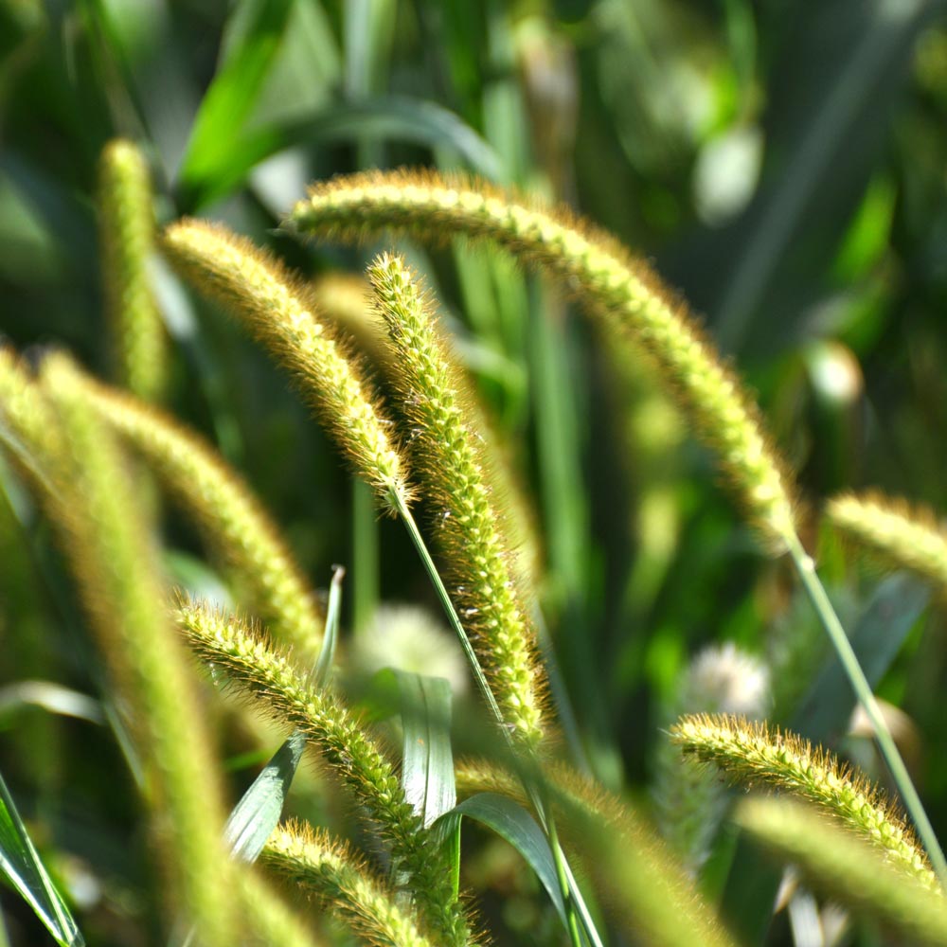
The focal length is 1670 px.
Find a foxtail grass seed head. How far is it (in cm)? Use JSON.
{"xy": [140, 653], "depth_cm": 23.0}
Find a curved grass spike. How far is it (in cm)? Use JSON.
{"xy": [594, 289], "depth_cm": 29.6}
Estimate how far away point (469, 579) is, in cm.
26.0
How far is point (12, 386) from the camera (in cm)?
30.1
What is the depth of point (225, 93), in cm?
39.5
